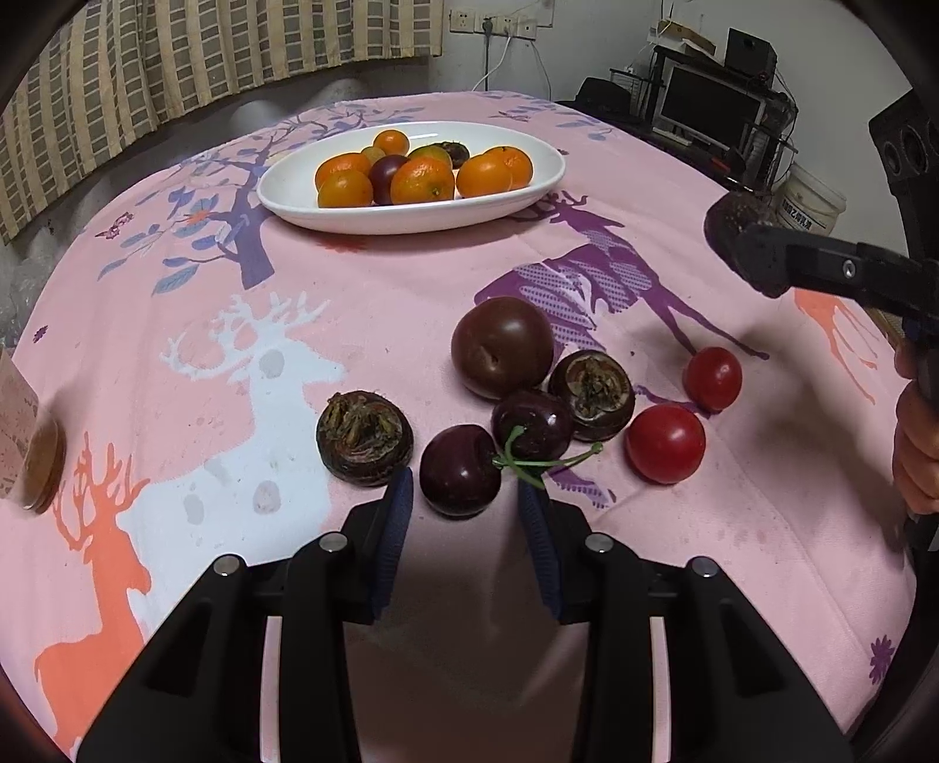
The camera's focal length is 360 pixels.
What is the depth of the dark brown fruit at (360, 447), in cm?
12.9
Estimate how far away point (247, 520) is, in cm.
11.1
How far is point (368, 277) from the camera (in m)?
0.190
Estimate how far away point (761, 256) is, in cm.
8.0
